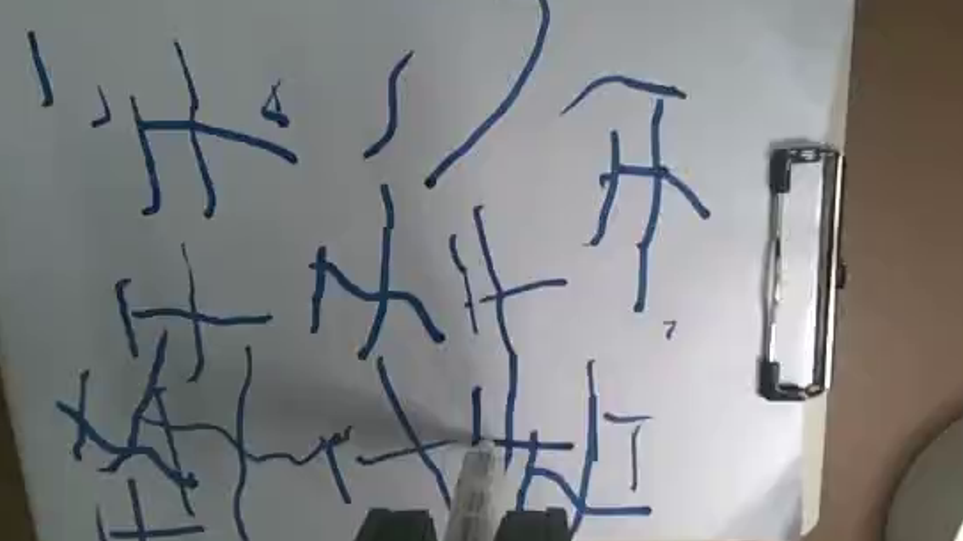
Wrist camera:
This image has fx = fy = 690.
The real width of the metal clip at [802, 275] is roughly 3 centimetres.
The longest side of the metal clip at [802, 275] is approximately 10 centimetres.
